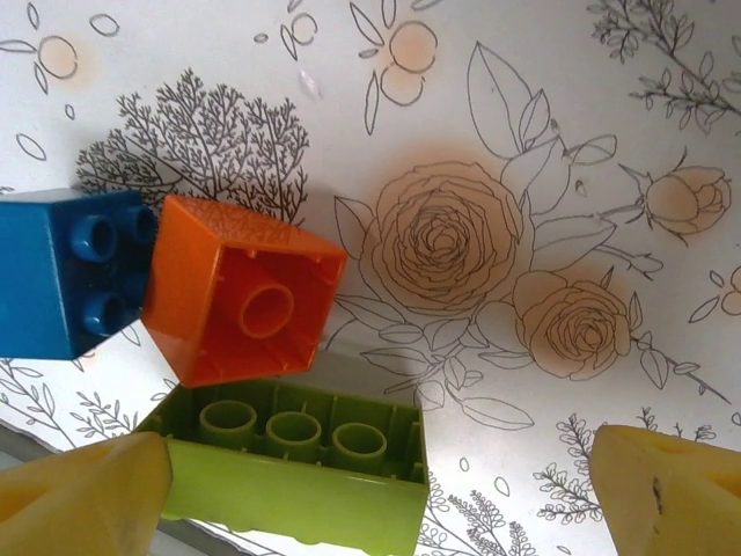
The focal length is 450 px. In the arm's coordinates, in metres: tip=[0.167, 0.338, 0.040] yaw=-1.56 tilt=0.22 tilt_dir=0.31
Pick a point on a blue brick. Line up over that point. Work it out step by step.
Blue brick: at (75, 248)
Spot straight below the gripper: (384, 386)
Error right in the image ≈ -0.058 m
Error up in the image ≈ 0.043 m
Image right, in the arm's axes = (cos(yaw), sin(yaw)) = (cos(-1.56), sin(-1.56)) = (0.011, -1.000)
Image up, in the arm's axes = (-sin(yaw), cos(yaw)) = (1.000, 0.011)
Move = error right × image right + error up × image up = -0.058 × (0.011, -1.000) + 0.043 × (1.000, 0.011) = (0.042, 0.058) m
Target = tip + move = (0.167, 0.338) + (0.042, 0.058) = (0.209, 0.396) m
Length of the move = √(0.042² + 0.058²) = 0.072 m
Lined up before the move (within 0.02 m)? 0.072 ≥ 0.02, so no
